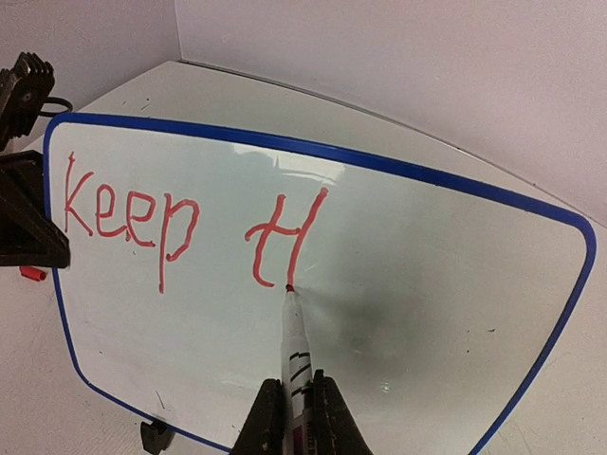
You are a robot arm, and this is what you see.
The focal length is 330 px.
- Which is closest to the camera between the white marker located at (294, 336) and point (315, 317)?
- the white marker located at (294, 336)
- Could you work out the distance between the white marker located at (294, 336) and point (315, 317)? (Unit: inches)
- 1.3 inches
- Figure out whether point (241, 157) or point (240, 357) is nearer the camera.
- point (241, 157)
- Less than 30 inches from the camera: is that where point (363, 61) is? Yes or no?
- yes
